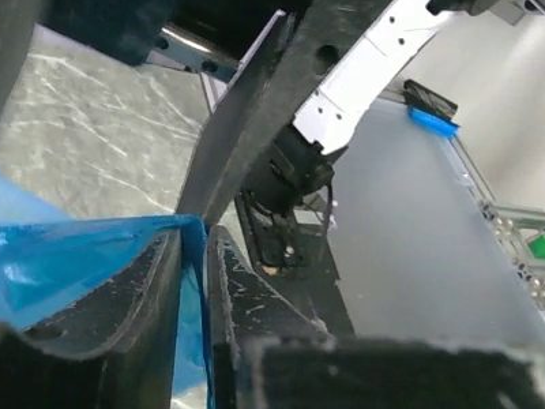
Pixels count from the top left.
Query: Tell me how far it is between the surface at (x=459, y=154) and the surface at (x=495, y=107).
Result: about 0.320 meters
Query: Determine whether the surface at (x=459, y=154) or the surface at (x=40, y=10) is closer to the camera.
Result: the surface at (x=40, y=10)
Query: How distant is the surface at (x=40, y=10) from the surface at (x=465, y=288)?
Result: about 0.798 meters
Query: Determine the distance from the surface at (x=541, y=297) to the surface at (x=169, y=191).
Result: about 0.632 meters
